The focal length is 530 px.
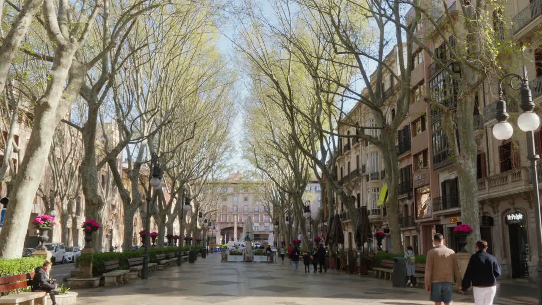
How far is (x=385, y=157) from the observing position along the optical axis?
63.2 ft

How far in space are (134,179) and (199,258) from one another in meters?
26.3

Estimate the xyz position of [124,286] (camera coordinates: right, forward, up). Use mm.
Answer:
(-4475, 16141, -4101)

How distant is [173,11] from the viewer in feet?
64.9

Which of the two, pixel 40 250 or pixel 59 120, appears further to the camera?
pixel 40 250

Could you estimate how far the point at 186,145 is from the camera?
3216 centimetres

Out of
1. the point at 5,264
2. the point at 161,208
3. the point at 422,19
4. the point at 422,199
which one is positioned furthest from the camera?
the point at 422,199

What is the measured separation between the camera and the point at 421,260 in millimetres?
17812

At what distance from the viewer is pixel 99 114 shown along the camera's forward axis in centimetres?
2627

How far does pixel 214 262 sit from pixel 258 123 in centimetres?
1082

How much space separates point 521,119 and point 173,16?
1336 cm

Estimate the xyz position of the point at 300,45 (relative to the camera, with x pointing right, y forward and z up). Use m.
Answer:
(1.16, 20.89, 4.22)

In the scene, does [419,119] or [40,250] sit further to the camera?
[419,119]

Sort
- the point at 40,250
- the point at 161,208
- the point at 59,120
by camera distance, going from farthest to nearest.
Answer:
the point at 161,208, the point at 40,250, the point at 59,120

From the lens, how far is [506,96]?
2009cm

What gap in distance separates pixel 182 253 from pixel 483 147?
75.1 feet

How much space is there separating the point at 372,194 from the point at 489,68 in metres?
34.1

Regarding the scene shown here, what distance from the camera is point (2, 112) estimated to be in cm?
2648

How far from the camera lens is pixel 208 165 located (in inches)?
1563

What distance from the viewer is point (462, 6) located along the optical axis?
13867 mm

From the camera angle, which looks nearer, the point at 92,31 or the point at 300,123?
the point at 92,31

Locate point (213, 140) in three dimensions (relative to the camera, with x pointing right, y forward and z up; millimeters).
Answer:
(-4157, 38062, 898)

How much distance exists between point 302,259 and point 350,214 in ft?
65.8
